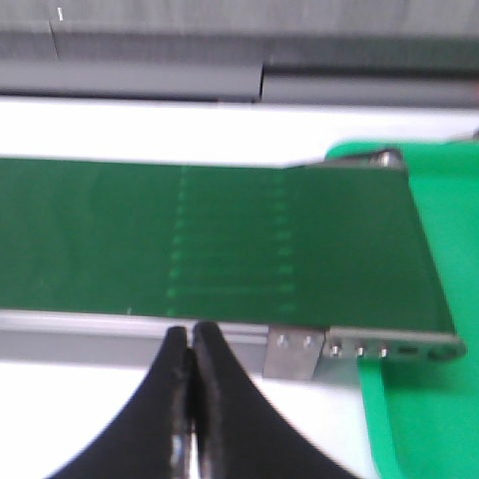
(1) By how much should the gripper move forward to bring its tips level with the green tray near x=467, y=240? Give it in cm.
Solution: Around 29.8 cm
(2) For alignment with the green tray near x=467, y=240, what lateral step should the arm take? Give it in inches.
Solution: Right by 9.2 in
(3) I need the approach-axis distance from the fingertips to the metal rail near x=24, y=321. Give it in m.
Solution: Around 0.174 m
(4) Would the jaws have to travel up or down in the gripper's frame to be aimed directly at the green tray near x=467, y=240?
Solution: Down
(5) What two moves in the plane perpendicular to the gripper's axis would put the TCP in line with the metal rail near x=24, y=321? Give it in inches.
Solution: Left by 4.3 in / down by 3.7 in
